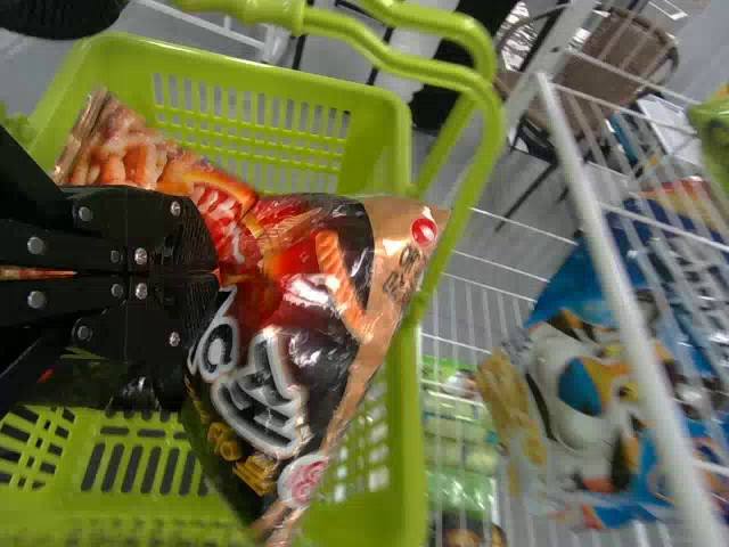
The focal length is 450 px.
> Compute the depth difference, the spot at pixel (658,486) minus the spot at pixel (668,463). Roughly is fine.
152mm, approximately.
> Of the two, the spot at pixel (519,465) and the spot at pixel (709,302), which is closest to the camera?
That would be the spot at pixel (709,302).
> depth of the spot at pixel (515,426)
Roughly is fine.
Roughly 441mm from the viewpoint.
> Need depth of the spot at pixel (666,237) from the camera. Roughly is fine.
377mm, roughly.
